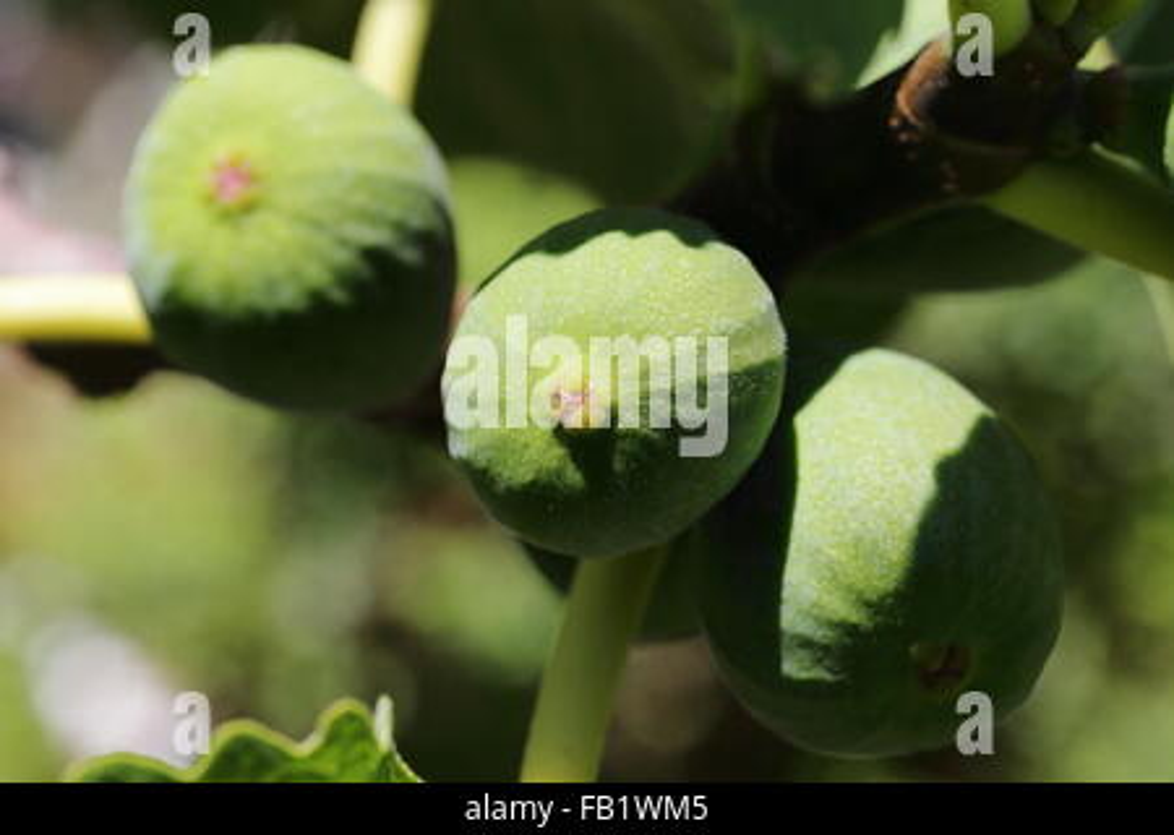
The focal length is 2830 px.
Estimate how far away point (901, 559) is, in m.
0.313
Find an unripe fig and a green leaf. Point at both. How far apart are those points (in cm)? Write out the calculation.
Unripe fig: at (883, 564), depth: about 31.3 cm
Green leaf: at (275, 755), depth: about 32.7 cm
Difference across the image: about 7.2 cm
Depth difference = 32.7 - 31.3 = 1.4 cm
Distance = sqrt(difference across the image^2 + depth difference^2) = sqrt(7.2^2 + 1.4^2) = 7.3 cm
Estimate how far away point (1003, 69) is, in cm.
31.0
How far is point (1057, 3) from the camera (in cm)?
30.0
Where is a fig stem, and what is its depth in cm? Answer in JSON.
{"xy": [588, 666], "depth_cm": 34.1}
